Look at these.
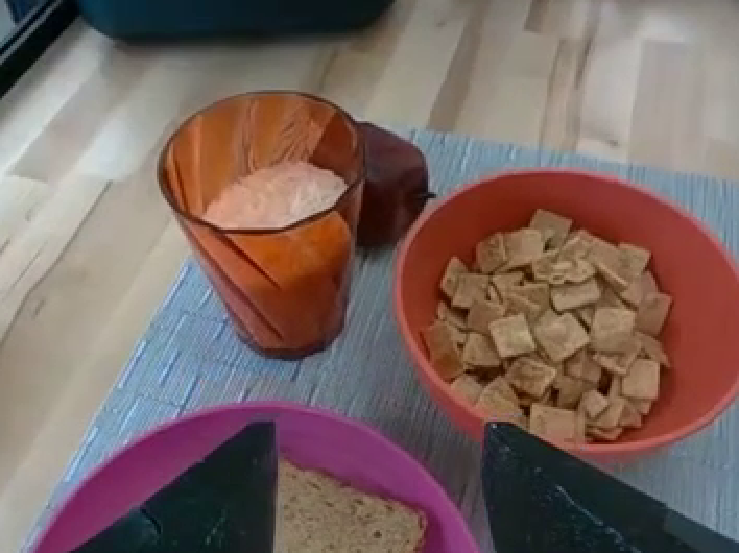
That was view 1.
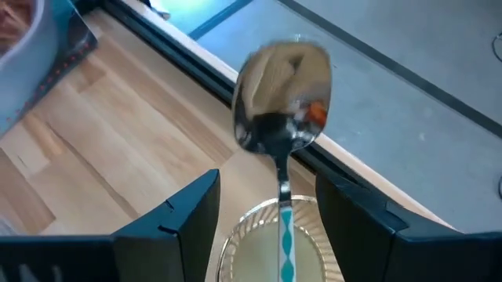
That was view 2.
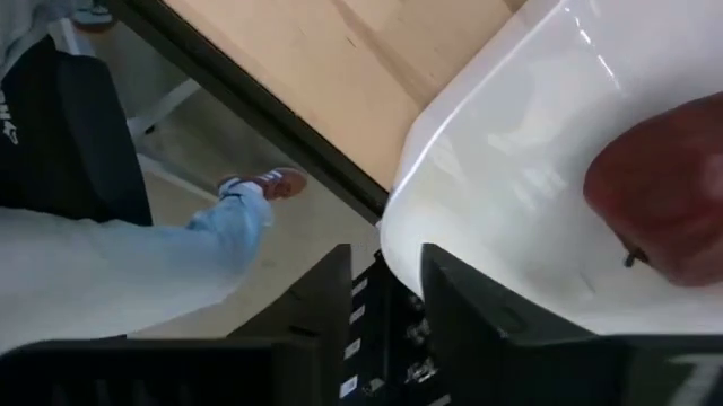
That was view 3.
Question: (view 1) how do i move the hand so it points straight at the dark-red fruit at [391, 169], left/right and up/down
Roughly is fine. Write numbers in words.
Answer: right three centimetres and up one centimetre

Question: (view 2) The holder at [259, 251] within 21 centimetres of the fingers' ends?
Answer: yes

